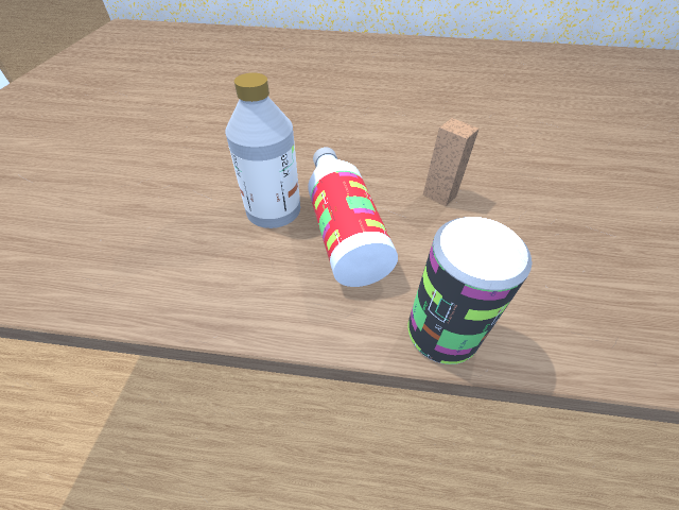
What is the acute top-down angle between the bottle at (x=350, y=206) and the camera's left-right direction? 76 degrees
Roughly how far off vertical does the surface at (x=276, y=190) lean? 0 degrees
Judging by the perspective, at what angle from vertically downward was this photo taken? 40 degrees
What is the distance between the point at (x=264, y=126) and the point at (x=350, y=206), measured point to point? 11.1 centimeters
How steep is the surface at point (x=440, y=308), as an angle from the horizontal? 90 degrees
